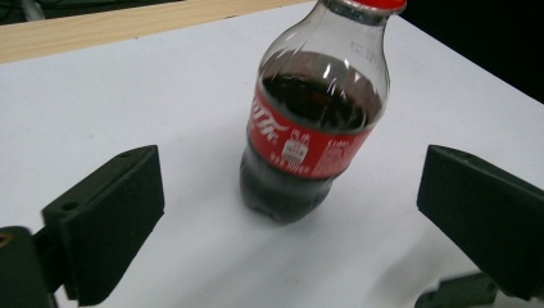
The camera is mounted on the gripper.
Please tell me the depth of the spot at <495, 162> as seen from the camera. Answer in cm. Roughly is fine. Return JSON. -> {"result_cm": 28}
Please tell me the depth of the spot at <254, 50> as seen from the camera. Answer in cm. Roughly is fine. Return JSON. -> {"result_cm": 31}
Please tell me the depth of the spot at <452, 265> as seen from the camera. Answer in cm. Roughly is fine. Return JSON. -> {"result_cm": 20}
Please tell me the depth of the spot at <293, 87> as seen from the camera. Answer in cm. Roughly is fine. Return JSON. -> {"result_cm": 12}
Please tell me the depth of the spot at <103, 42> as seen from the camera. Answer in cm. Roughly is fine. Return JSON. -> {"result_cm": 30}
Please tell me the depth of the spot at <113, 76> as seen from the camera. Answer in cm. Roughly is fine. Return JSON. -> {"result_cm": 25}
